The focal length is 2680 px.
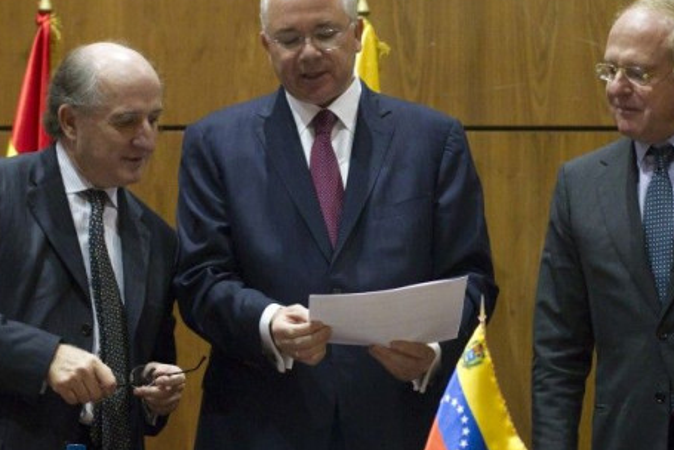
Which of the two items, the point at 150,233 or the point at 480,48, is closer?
the point at 150,233

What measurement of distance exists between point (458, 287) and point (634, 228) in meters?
0.80

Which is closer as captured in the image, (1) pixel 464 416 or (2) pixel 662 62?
(1) pixel 464 416

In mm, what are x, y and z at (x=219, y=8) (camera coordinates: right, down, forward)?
(-349, -648, 8010)

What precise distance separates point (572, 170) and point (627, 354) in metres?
0.58

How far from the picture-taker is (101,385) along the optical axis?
5.22m

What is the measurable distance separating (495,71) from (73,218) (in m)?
2.38

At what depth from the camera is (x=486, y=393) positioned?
4597 millimetres

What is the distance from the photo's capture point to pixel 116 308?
5.68 m

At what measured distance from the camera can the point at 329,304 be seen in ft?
16.1

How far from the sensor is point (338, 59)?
585 centimetres

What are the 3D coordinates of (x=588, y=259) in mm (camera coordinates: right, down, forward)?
(534, 74, 5679)

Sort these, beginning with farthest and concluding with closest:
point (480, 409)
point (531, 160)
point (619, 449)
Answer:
point (531, 160), point (619, 449), point (480, 409)

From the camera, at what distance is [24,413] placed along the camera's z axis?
5418 millimetres

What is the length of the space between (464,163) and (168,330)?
2.51ft

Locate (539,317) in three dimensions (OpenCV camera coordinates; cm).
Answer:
(44, 20, 583)

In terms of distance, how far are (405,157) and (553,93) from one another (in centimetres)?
212

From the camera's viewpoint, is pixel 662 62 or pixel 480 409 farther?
pixel 662 62

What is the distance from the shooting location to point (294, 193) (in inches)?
225

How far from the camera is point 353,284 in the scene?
559cm

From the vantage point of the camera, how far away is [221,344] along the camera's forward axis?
5515mm

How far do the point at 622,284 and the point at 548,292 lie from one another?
293 millimetres

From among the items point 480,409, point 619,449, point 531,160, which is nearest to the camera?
point 480,409
